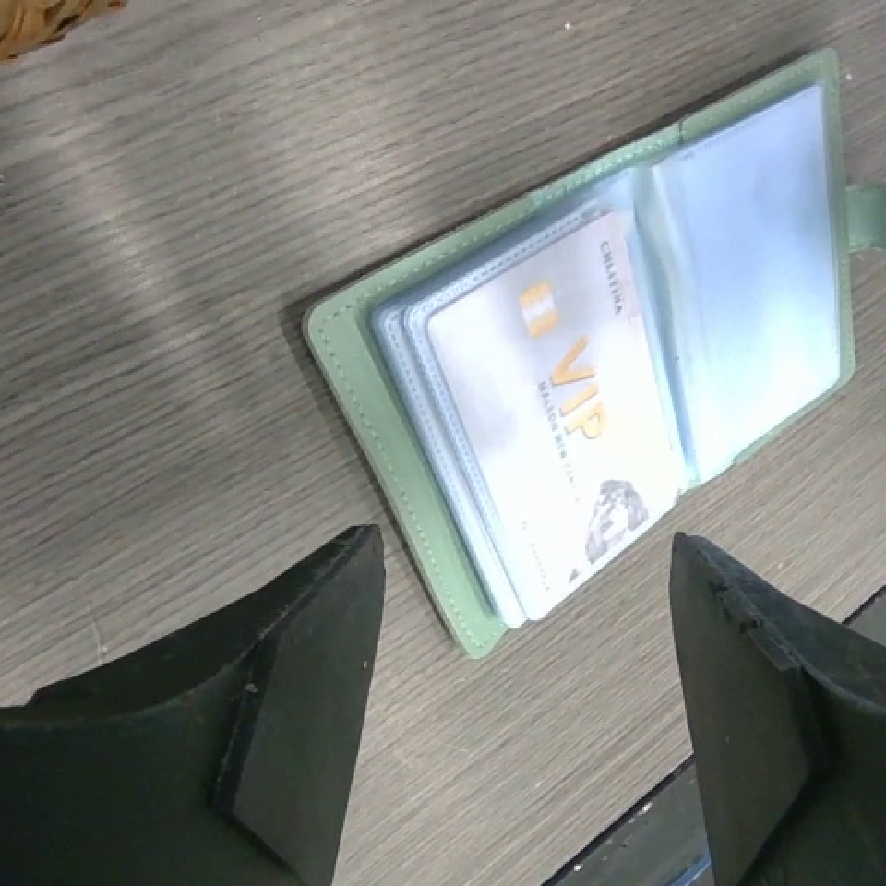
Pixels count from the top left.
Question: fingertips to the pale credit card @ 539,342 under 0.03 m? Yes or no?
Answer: no

